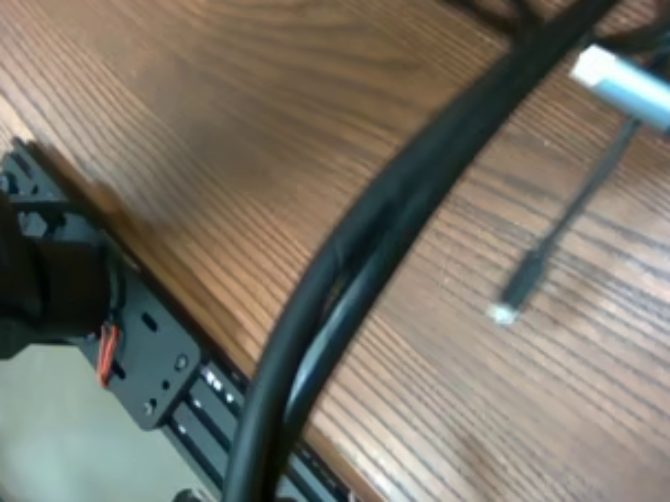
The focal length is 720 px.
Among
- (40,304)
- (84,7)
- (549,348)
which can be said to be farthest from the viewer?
(84,7)

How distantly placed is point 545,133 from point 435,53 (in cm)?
7.5

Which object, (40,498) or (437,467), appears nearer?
(437,467)

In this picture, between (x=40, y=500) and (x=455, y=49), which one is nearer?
(x=455, y=49)

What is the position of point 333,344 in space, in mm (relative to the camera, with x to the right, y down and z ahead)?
(0, 11, 87)

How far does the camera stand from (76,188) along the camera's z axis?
1.702 feet

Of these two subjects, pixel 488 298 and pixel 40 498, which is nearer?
pixel 488 298

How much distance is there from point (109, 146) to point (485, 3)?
10.86 inches

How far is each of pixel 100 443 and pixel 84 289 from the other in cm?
132.7

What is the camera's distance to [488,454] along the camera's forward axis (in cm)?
36.3

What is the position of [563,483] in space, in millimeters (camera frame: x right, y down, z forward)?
(106, 110, 346)

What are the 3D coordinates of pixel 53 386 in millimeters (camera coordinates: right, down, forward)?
(-699, 337, 1706)

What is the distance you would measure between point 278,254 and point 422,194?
34.4 centimetres

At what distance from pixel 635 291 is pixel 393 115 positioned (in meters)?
0.154

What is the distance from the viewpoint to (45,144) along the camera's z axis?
0.541m

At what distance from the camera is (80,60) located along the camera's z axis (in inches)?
20.84

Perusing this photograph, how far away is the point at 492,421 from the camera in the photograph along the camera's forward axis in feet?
1.194

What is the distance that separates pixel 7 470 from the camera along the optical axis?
1.768 m

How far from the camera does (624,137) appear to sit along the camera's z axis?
34.7 cm

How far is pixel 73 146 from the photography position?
1.723 ft

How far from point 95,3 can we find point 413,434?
0.388 m

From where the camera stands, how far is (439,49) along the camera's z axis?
395 millimetres

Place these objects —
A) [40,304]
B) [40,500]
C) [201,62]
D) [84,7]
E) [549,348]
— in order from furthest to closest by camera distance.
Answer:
[40,500] > [84,7] > [201,62] > [40,304] > [549,348]
